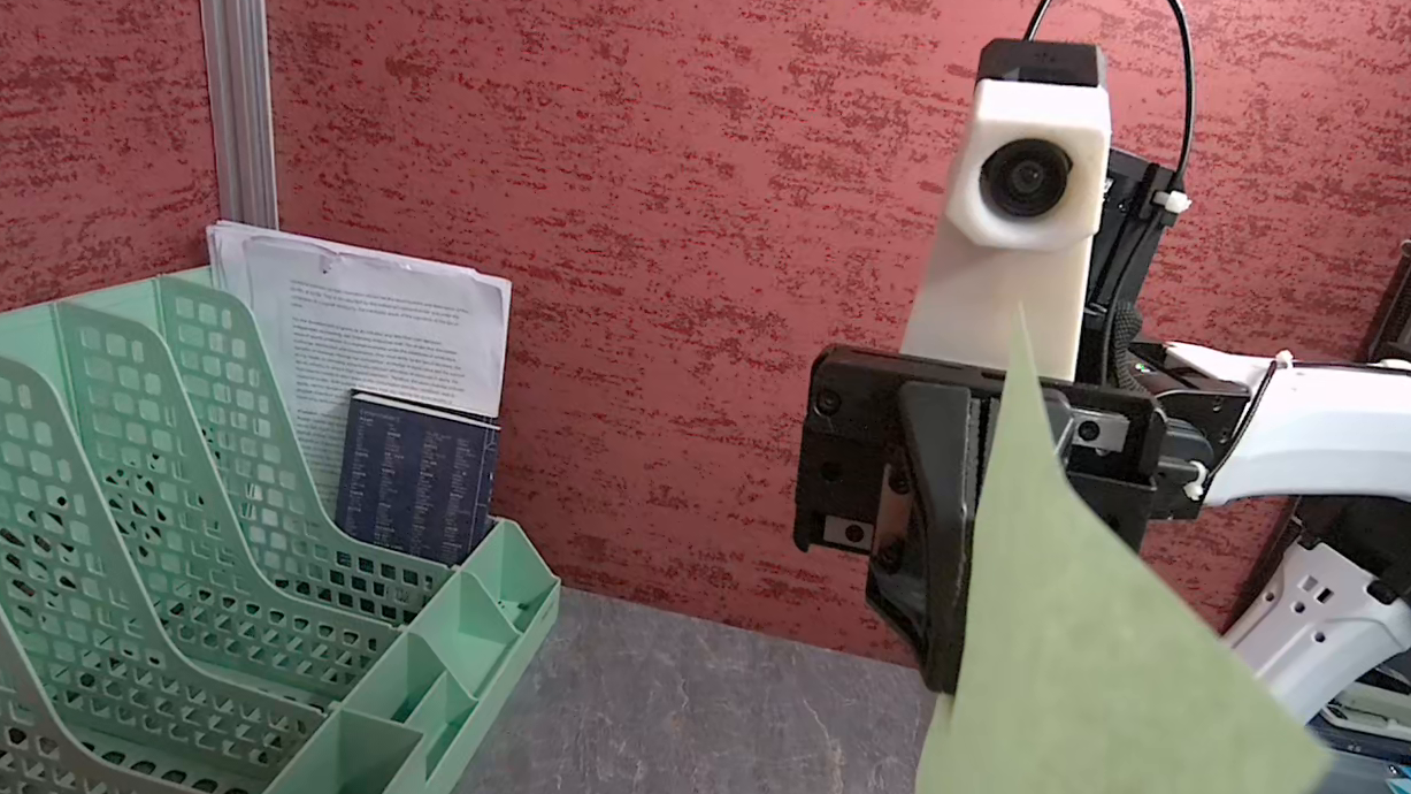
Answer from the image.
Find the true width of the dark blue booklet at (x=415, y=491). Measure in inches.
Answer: My estimate is 5.3 inches.
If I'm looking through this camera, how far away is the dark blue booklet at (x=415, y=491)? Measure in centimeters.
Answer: 69.1 centimeters.
